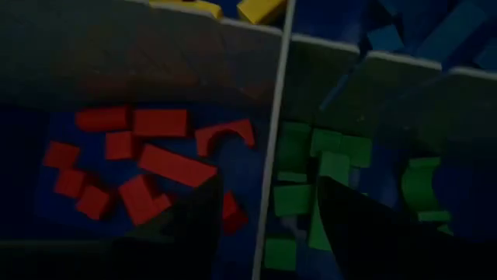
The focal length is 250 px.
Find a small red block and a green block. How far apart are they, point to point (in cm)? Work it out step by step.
Small red block: at (63, 152), depth ~ 30.1 cm
Green block: at (292, 195), depth ~ 25.1 cm
Gap across the image ~ 27.1 cm
Depth gap = 30.1 - 25.1 = 5.0 cm
Total distance = sqrt(gap across the image**2 + depth gap**2) = sqrt(27.1**2 + 5.0**2) = 27.6 cm
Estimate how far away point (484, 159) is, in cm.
22.1
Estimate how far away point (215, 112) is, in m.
0.30
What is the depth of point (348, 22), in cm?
28.5
